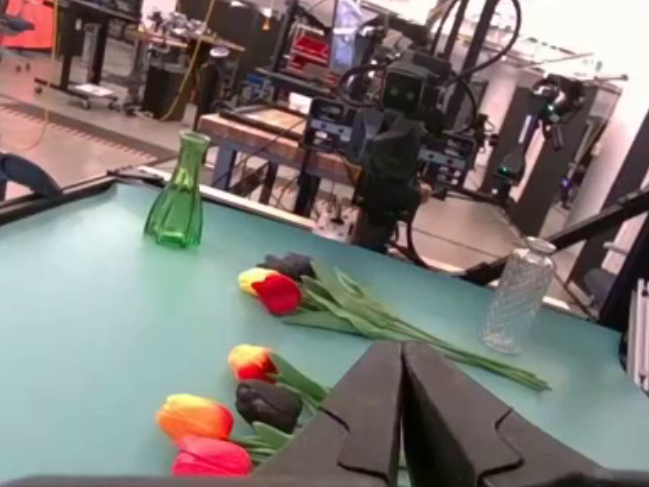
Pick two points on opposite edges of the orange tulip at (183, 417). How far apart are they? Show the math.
True span ≈ 4.4 cm
Edges: (156, 417), (232, 417)
Span in pixels = 232 - 156 = 76 px
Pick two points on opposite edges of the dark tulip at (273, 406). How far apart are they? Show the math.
True span ≈ 4.4 cm
Edges: (236, 397), (300, 413)
Span in pixels = sqrt((300 - 236)^2 + (413 - 397)^2) = 66 px
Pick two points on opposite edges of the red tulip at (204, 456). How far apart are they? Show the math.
True span ≈ 3.8 cm
Edges: (178, 456), (247, 456)
Span in pixels = 247 - 178 = 69 px
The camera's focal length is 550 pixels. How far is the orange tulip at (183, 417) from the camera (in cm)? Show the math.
Distance from the camera = focal length * true span / span in pixels = 550 * 4.4 / 76 = 31.8 cm
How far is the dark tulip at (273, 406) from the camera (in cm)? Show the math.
Distance from the camera = focal length * true span / span in pixels = 550 * 4.4 / 66 = 36.7 cm
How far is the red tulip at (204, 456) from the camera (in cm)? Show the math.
Distance from the camera = focal length * true span / span in pixels = 550 * 3.8 / 69 = 30.3 cm
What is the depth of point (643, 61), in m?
4.178
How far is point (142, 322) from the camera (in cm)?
45.9
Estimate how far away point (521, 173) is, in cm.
188.8
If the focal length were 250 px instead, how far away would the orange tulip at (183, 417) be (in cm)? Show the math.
Distance from the camera = focal length * true span / span in pixels = 250 * 4.4 / 76 = 14.5 cm
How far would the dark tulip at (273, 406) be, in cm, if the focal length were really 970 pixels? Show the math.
Distance from the camera = focal length * true span / span in pixels = 970 * 4.4 / 66 = 64.7 cm
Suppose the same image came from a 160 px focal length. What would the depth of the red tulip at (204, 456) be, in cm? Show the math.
Distance from the camera = focal length * true span / span in pixels = 160 * 3.8 / 69 = 8.8 cm
